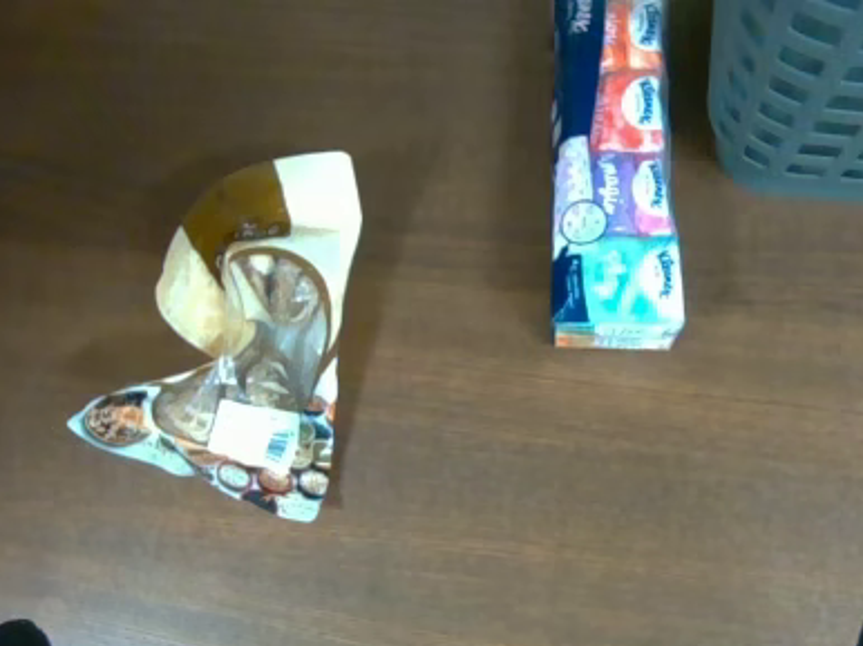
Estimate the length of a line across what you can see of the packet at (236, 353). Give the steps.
Actual span ≈ 20.0 cm
Endpoints: (190, 475), (311, 155)
Span in pixels = √((311 - 190)² + (475 - 155)²) = 342 px
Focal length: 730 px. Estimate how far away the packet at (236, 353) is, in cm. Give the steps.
Distance = focal length × actual span / span in pixels = 730 × 20.0 / 342 = 42.7 cm
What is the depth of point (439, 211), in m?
0.484
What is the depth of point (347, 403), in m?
0.457
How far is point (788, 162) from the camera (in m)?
0.425
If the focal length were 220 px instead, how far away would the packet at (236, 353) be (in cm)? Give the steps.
Distance = focal length × actual span / span in pixels = 220 × 20.0 / 342 = 12.9 cm
